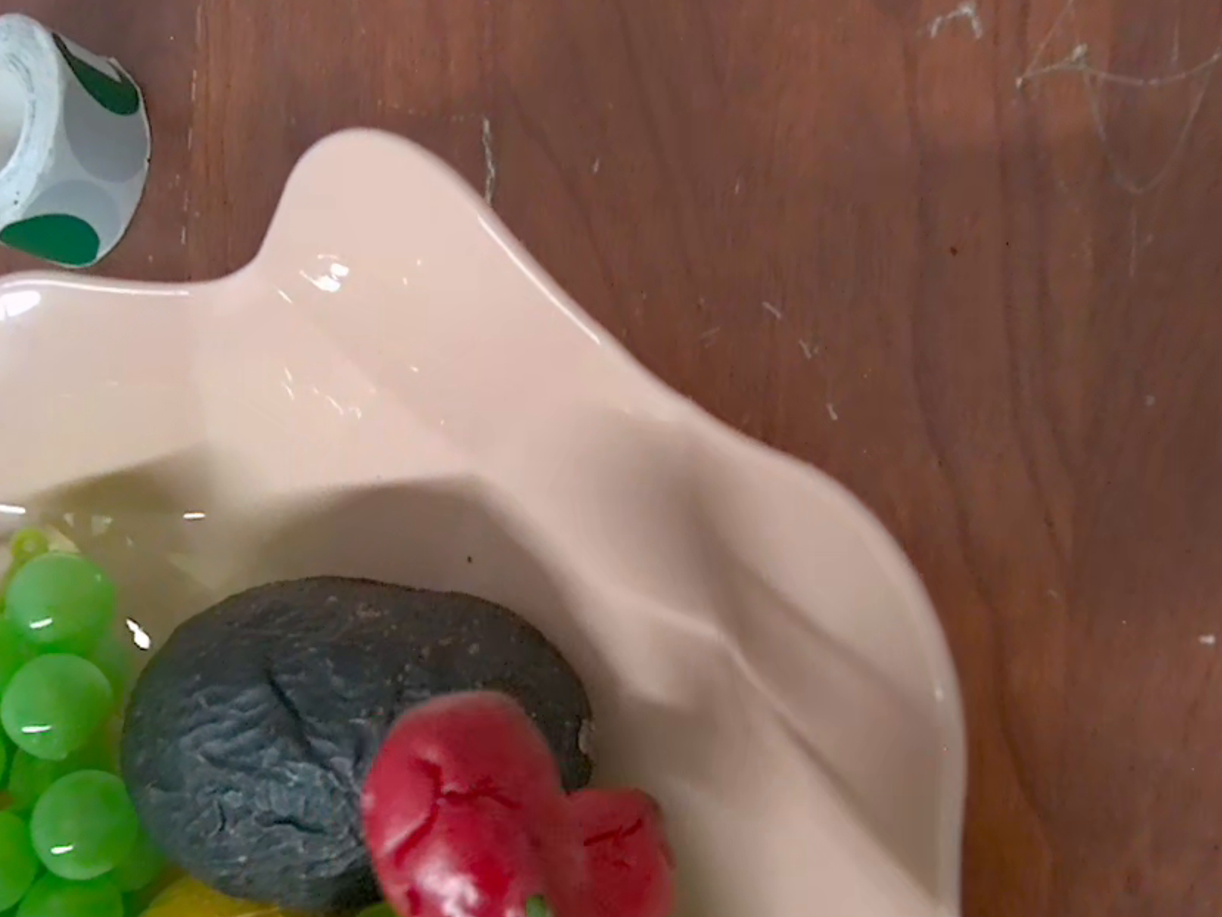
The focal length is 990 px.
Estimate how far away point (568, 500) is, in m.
0.17
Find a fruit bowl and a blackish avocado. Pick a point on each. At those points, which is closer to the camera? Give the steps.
Fruit bowl: at (369, 409), depth ≈ 18.6 cm
Blackish avocado: at (270, 698), depth ≈ 16.2 cm
Compare the depths: 16.2 < 18.6
Closer to the camera: blackish avocado
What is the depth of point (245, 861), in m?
0.17
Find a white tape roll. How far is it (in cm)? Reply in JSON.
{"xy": [44, 108], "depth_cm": 25.0}
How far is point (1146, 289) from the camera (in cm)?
15.7
